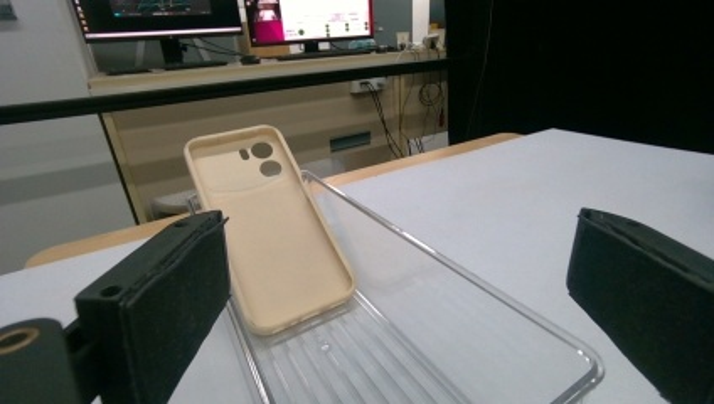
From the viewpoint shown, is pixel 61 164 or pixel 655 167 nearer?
pixel 655 167

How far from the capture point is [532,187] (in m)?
0.437

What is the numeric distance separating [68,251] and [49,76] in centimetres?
96.9

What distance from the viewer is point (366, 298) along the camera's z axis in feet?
0.877

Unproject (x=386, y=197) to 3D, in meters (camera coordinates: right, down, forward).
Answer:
(0.034, -0.004, 0.436)

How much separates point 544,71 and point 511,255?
1471mm

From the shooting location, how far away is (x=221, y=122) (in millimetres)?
1380

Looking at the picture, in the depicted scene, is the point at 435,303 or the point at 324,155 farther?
the point at 324,155

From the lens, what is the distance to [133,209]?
1.305m

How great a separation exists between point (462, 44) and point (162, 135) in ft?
3.975

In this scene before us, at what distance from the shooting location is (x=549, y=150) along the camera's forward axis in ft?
1.848

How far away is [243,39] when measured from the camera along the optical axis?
1721 mm

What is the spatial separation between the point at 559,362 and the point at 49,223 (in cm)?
147.3

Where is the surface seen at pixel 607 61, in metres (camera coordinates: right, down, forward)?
(0.872, -0.491, 1.268)

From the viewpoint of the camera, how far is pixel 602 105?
132.7 cm

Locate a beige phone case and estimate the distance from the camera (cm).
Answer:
(268, 228), 27.8 cm

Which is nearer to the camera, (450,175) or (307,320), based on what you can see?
(307,320)

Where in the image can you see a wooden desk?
(253, 93)

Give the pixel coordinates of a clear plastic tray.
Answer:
[438,335]

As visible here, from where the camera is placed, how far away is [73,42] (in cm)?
108.1
